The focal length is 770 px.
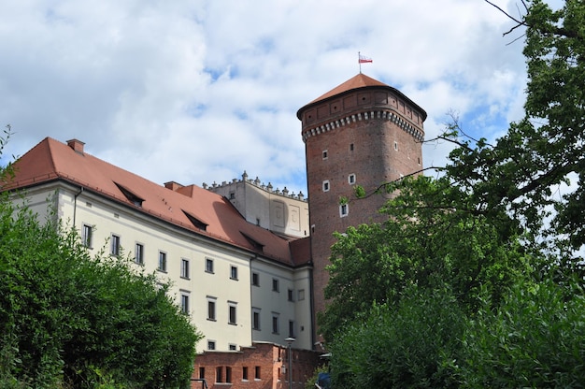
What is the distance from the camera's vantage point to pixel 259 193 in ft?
218

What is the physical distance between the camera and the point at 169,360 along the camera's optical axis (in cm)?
2420

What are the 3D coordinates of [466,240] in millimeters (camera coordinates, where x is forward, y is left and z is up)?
(17516, -3971, -1054)

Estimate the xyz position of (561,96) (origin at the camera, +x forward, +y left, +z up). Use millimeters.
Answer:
(14914, -5212, 1894)

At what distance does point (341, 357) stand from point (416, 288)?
3.13 meters

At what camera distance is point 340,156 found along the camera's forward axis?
57.3 metres

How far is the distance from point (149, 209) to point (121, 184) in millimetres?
2354

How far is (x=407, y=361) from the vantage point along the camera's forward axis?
1758cm

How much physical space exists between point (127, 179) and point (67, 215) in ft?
32.7

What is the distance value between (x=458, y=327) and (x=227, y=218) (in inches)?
1624

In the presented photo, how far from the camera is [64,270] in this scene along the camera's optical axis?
19312mm

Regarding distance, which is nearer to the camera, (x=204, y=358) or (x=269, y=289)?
(x=204, y=358)

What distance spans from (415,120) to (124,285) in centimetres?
4168

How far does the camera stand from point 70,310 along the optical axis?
1909 centimetres

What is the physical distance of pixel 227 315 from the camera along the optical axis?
51406mm

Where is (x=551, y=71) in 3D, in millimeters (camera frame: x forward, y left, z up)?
(15297, -5160, 2445)

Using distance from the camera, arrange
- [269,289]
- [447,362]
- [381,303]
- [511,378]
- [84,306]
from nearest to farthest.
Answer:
[511,378] → [447,362] → [84,306] → [381,303] → [269,289]

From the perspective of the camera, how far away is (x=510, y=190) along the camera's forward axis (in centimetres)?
1515

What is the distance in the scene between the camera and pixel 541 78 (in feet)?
50.3

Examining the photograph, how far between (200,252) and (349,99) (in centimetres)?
1684

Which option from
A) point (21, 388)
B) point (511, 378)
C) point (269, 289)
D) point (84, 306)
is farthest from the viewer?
point (269, 289)

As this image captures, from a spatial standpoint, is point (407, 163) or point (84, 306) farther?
point (407, 163)

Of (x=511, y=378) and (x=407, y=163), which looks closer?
(x=511, y=378)
